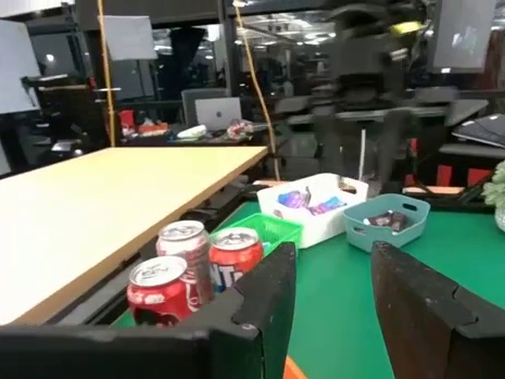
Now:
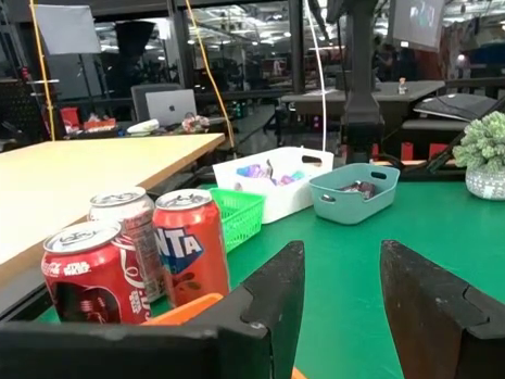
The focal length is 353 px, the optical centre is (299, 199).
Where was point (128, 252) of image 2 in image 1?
[191, 285]
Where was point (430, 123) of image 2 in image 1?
[468, 148]
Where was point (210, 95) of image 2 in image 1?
[254, 99]
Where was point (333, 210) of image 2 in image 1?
[364, 240]
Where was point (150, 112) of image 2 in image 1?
[198, 118]
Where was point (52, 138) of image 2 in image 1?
[112, 143]
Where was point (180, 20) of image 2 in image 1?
[230, 27]
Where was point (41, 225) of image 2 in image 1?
[111, 237]
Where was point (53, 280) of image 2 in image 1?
[136, 306]
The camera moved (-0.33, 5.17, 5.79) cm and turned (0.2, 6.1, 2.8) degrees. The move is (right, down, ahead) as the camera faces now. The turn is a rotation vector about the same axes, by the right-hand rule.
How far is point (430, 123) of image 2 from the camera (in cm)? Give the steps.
Match in image 1: (468, 148)
Lens distortion: small
With the camera's turn undone = (468, 148) rotated by (-0.2, -6.1, -2.8) degrees = (421, 144)
Shift in y = 144 − 123 = 21 px
Pixels from centre = 144 − 199 = -55 px
Depth = (focal length × move down − pixels from centre × move ahead) / shift = (353 × 5.17 − (-55) × 5.79) / 21 = (1825.01 − (-318.45)) / 21 = 2143.46 / 21 = 102.1 cm
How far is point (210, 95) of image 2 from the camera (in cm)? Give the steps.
Match in image 1: (254, 99)
Lens distortion: small
With the camera's turn undone = (254, 99) rotated by (-0.2, -6.1, -2.8) degrees = (210, 102)
Shift in y = 102 − 95 = 7 px, too small to triangulate
Estimated depth ≈ 297.8 cm
